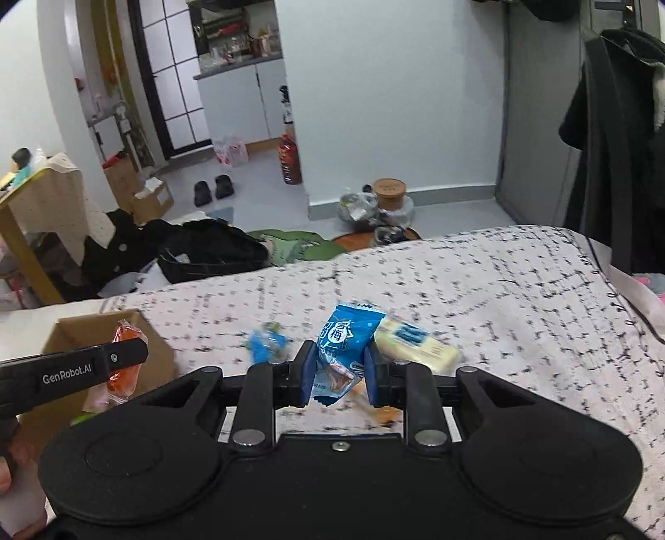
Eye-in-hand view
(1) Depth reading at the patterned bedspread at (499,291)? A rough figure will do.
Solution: ~310mm
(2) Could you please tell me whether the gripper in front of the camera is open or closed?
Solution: The gripper's jaws are partly closed, with a gap still between them.
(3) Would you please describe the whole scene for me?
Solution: A black gripper is positioned over a white bed cover with a dark pattern, where a few wrapped items and a cardboard box are lying. Another device labelled "seeed studio" is on the left, near an orange wrapped item. Behind the bed are a tiled floor with shoes, boxes and bags, a pale wall, and a kitchen-like area with a counter.
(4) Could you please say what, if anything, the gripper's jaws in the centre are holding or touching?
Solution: The jaws appear to be holding a small, shiny blue packet with white markings.
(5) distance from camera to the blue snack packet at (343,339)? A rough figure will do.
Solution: ~137mm
